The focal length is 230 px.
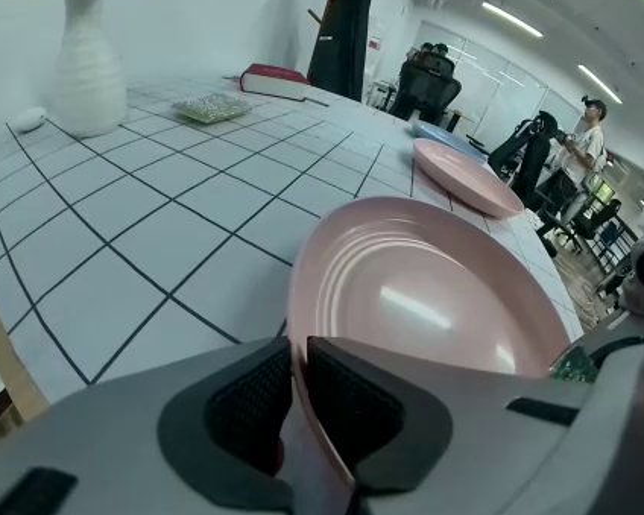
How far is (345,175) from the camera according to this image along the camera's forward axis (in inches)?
11.04

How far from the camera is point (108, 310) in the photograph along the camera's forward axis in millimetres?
99

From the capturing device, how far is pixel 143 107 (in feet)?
0.894

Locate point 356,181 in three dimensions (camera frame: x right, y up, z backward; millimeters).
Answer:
(44, 94, -276)

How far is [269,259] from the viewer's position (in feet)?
0.524

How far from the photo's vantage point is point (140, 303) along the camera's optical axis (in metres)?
0.109

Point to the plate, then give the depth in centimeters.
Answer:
[429,290], 17.8 centimeters

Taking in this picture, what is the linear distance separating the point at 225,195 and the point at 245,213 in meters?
0.030

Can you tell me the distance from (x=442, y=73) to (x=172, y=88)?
1.884 meters

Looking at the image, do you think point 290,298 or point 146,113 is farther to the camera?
point 146,113

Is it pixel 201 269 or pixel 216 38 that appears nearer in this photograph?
pixel 201 269

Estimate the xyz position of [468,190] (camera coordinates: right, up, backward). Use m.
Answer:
(0.224, 0.095, -0.310)

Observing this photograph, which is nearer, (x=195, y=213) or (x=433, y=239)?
(x=195, y=213)

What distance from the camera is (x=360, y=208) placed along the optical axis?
6.92 inches

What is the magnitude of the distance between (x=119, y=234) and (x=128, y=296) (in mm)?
55

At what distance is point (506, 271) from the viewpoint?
7.70 inches

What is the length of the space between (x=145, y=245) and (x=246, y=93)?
50.4 cm

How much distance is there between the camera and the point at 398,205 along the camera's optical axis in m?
0.198
